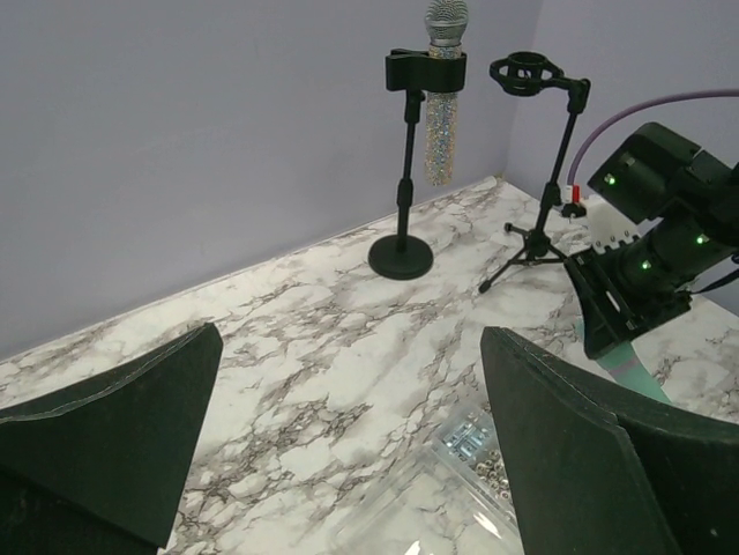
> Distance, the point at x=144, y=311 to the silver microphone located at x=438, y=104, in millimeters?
515 mm.
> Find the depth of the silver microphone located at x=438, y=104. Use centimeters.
57.8 cm.
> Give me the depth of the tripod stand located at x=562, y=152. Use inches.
24.5 in.
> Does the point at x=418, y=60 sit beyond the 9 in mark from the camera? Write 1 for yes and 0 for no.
1
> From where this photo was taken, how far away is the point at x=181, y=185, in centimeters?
62.4 cm.
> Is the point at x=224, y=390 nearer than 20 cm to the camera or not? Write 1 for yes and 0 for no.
0
